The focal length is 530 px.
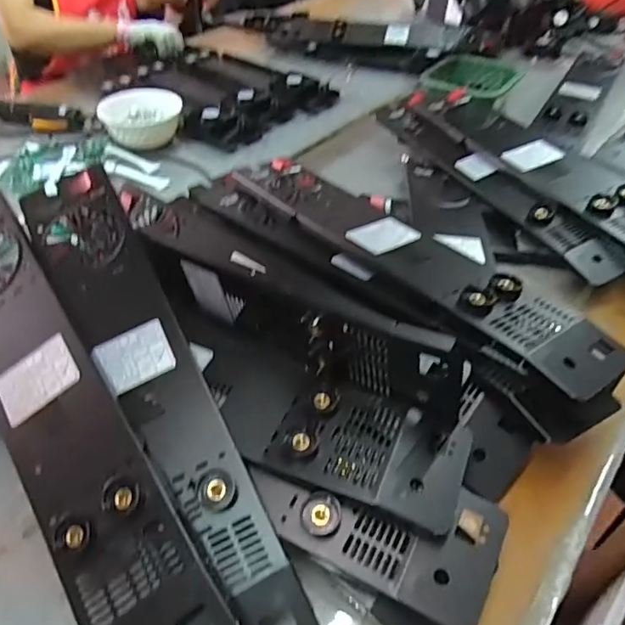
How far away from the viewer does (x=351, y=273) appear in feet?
1.855

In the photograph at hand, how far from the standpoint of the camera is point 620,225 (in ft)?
2.186

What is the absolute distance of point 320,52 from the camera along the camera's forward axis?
135.5cm

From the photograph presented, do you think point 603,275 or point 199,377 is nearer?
point 199,377

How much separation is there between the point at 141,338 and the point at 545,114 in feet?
3.012

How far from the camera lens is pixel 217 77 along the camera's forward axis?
3.902 ft

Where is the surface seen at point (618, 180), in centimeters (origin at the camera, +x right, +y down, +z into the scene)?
(40.3, -17.3, 72.3)

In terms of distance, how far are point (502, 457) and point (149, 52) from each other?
4.128 ft

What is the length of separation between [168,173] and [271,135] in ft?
0.787

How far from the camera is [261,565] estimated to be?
0.365 metres

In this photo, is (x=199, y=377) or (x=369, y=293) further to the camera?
(x=369, y=293)

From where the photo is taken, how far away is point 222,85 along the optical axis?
1.132 metres

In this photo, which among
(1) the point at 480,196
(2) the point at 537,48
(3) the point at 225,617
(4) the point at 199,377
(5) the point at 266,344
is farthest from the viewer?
(2) the point at 537,48

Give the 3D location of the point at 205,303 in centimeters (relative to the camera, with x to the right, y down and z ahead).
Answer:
(-11.1, -0.8, 54.4)

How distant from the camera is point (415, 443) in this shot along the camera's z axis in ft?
1.368

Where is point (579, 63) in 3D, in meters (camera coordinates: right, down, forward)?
(0.593, -0.553, 1.231)

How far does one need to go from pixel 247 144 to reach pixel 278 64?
0.432m

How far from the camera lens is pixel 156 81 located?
1.188 m

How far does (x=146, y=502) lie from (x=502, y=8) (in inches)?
68.53

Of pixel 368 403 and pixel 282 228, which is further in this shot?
pixel 282 228

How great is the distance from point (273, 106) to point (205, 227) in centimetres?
50.6

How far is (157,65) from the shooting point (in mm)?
1237

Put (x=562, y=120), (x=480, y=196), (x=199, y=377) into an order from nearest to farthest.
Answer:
(x=199, y=377) → (x=480, y=196) → (x=562, y=120)
